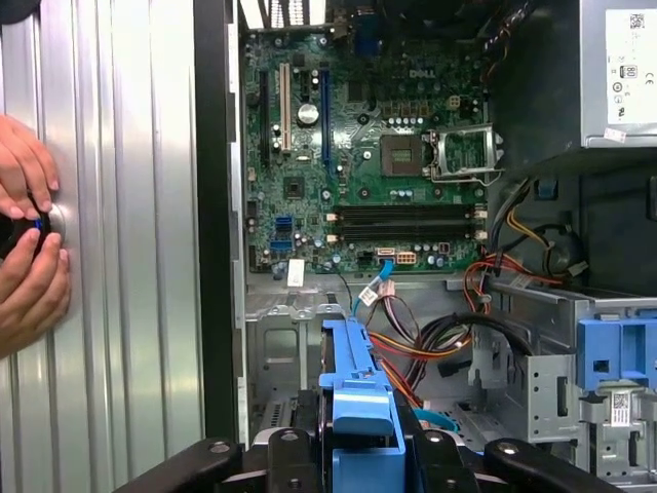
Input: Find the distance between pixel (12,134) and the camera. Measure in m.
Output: Looks like 0.394 meters.
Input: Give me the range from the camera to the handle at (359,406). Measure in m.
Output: About 0.119 meters.
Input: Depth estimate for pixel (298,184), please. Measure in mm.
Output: Close to 409 millimeters.
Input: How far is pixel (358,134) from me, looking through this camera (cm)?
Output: Maybe 41.2 centimeters.
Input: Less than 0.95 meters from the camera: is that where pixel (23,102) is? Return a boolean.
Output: true
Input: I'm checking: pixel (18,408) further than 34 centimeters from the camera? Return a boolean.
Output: true
